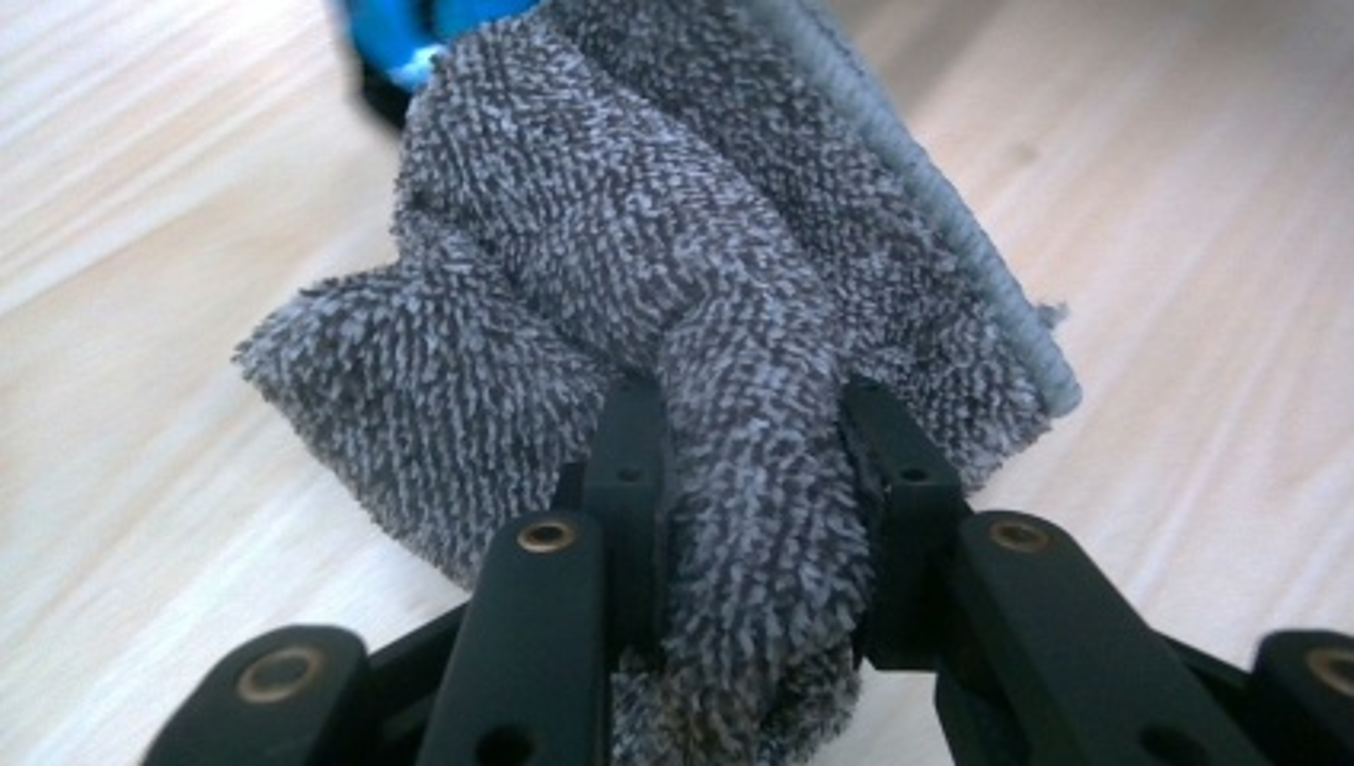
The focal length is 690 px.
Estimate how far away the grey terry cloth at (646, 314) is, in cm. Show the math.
Physical span ≈ 8.2 cm
Edge pixels: (423, 88), (867, 538)
Span in pixels = √((867 - 423)² + (538 - 88)²) = 632 px
Depth = focal length × physical span / span in pixels = 690 × 8.2 / 632 = 9.0 cm
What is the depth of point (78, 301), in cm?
12.3
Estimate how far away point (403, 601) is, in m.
0.115
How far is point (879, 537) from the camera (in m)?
0.073
